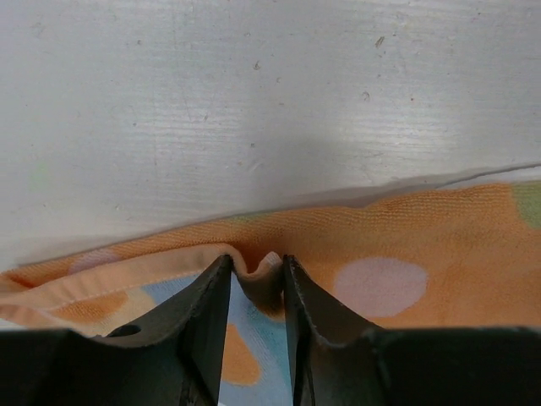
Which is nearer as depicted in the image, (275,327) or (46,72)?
(46,72)

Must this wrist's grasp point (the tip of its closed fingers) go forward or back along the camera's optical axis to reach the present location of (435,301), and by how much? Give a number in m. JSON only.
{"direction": "forward", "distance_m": 0.019}

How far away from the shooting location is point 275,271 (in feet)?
0.496

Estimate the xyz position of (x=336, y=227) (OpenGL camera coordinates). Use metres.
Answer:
(0.027, -0.010, -0.144)

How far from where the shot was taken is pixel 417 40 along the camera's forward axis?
0.112 metres

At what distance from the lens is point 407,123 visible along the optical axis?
12.6cm

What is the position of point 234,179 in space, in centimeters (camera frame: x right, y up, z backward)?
(-1.8, 1.1, -14.4)

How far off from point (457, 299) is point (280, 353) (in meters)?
0.097

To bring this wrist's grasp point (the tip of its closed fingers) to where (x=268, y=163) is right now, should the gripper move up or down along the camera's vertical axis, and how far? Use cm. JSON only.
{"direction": "up", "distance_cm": 4.2}

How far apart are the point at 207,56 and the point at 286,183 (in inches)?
2.32

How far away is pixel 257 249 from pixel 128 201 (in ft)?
0.213

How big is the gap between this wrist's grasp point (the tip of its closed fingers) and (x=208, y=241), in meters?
0.025

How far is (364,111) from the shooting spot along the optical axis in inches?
4.93

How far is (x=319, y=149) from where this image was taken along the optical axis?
13.4 cm

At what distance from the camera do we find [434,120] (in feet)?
0.409

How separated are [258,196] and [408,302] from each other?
0.095 meters

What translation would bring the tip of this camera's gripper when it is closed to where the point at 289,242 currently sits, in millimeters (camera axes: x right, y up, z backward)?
(14, 8, 0)

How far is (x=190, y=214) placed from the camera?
15.5cm

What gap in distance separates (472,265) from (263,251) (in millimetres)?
99

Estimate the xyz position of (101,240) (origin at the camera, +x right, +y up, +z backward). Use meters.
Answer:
(-0.089, -0.018, -0.167)

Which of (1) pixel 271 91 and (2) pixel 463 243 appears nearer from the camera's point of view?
(1) pixel 271 91

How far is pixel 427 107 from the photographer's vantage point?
12.3cm

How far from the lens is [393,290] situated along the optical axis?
0.536 ft
